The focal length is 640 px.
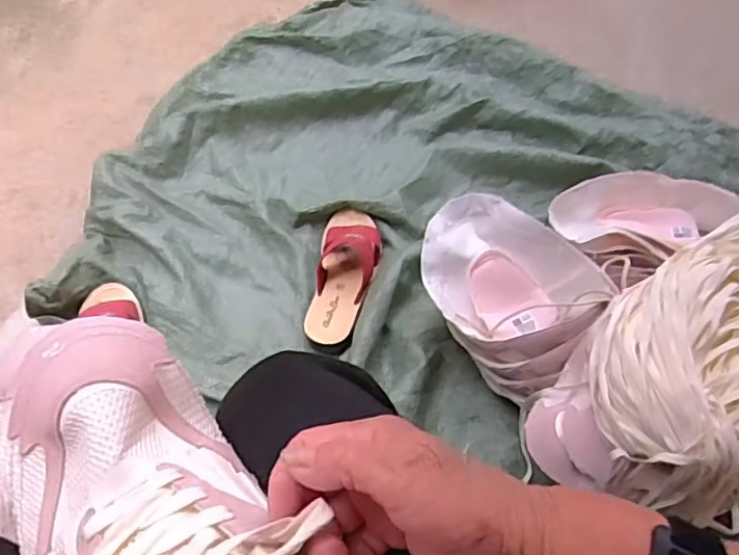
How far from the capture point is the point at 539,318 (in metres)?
0.776

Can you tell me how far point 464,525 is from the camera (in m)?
0.263

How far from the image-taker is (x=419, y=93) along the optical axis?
1.075 meters

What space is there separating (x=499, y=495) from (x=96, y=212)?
0.809 metres

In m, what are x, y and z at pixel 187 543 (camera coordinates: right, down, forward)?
(-0.083, 0.121, 0.289)

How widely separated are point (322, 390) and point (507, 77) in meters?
0.881

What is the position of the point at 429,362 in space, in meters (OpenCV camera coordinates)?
(0.076, 0.108, 0.822)

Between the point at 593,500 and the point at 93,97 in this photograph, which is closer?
the point at 593,500

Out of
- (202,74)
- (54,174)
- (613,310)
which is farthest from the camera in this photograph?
(202,74)

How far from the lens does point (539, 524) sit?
0.878 ft

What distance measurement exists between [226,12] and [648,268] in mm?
916

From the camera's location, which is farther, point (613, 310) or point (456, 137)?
point (456, 137)

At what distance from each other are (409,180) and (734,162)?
1.738 feet

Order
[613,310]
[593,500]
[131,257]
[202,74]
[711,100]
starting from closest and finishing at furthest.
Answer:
1. [593,500]
2. [613,310]
3. [131,257]
4. [202,74]
5. [711,100]

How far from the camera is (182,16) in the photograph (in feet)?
3.966

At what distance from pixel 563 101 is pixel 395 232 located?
40.7 centimetres

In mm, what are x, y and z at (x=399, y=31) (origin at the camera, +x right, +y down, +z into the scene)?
(52, -437, 1140)

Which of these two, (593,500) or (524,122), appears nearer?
(593,500)

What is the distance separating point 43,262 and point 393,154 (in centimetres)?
56.3

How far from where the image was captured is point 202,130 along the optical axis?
1.010 metres

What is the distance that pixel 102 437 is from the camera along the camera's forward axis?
30.8 cm

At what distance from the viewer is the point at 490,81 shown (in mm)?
1139

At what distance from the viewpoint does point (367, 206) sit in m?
0.957
